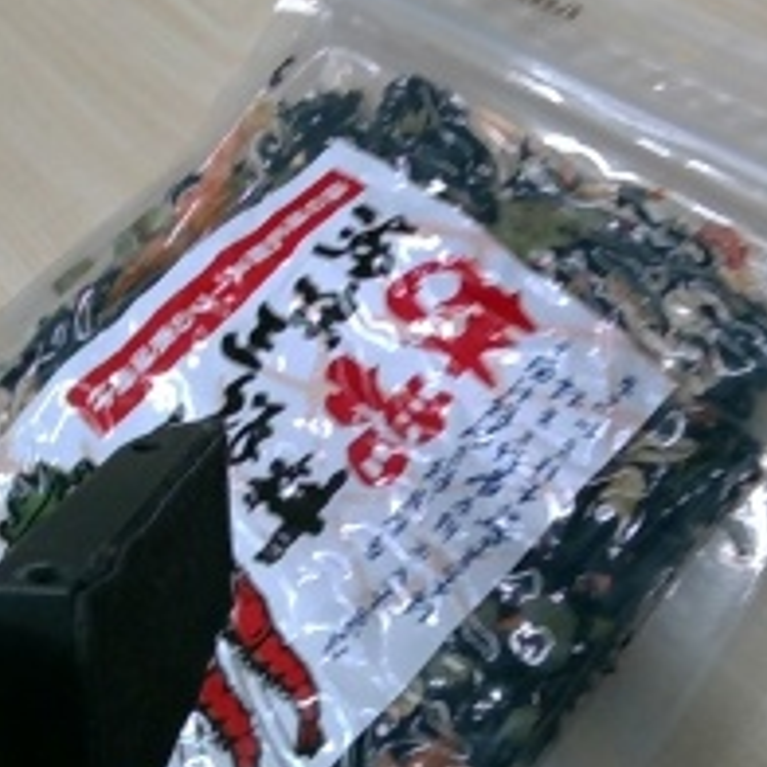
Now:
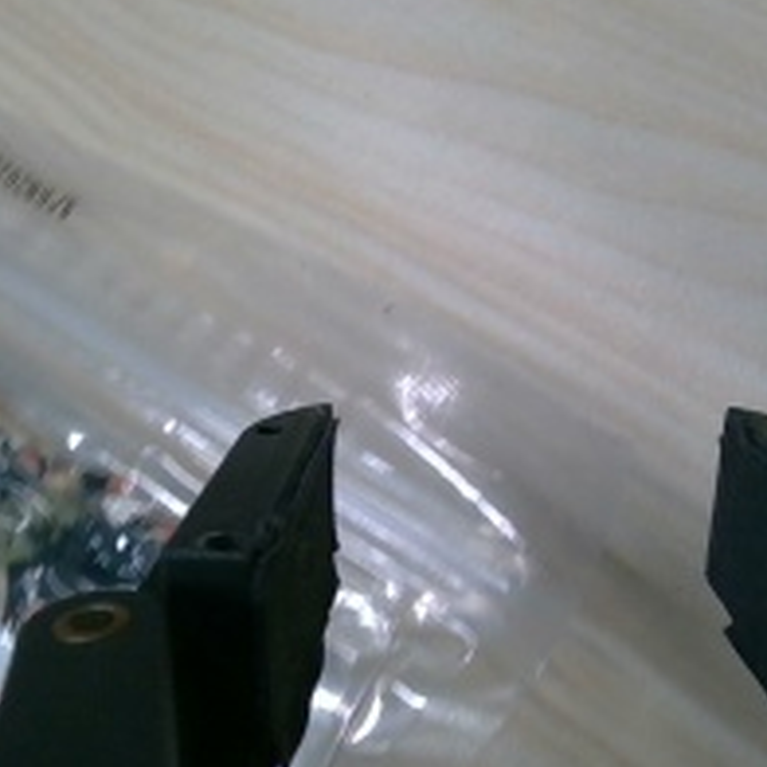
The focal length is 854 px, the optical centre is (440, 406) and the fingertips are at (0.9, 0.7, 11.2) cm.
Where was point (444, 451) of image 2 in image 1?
out of view
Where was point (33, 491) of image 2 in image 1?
[570, 197]
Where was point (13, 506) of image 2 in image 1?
[554, 206]
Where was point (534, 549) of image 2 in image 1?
out of view
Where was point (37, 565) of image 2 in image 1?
[578, 249]
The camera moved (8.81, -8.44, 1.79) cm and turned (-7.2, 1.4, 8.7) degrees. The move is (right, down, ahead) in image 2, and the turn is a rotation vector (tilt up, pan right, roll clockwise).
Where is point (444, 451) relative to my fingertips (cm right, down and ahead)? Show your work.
Match in image 1: out of view, so can't triangulate
Depth by eye ≈ 14.4 cm
Right of the camera = (x - centre x) * depth / focal length = (444 - 440) * 14.4 / 854 = 0.1 cm
Down from the camera = (y - centre y) * depth / focal length = (451 - 406) * 14.4 / 854 = 0.8 cm
From the fingertips = (right, down, depth) - fingertips = (0.1, 0.8, 14.4) - (0.9, 0.7, 11.2) = (-0.8, 0.1, 3.2) cm
Between the fingers? no
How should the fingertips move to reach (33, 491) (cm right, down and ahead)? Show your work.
Match in image 1: (570, 197)
Lens distortion: small
Corrected for the turn = (570, 197) rotated by (7.2, -1.4, -8.7) degrees = (511, 64)
Disparity in x = 511 - 33 = 478 px
Pixels from centre = 511 - 440 = 71 px
Depth = (focal length * move right - pixels from centre * move ahead) / disparity = (854 * 8.81 - 71 * 1.79) / 478 = (7523.74 - 127.09) / 478 = 7396.65 / 478 = 15.5 cm
Right of the camera = (x - centre x) * depth / focal length = (33 - 440) * 15.5 / 854 = -7.4 cm
Down from the camera = (y - centre y) * depth / focal length = (491 - 406) * 15.5 / 854 = 1.5 cm
From the fingertips = (right, down, depth) - fingertips = (-7.4, 1.5, 15.5) - (0.9, 0.7, 11.2) = (-8.3, 0.8, 4.3) cm
Between the fingers? no
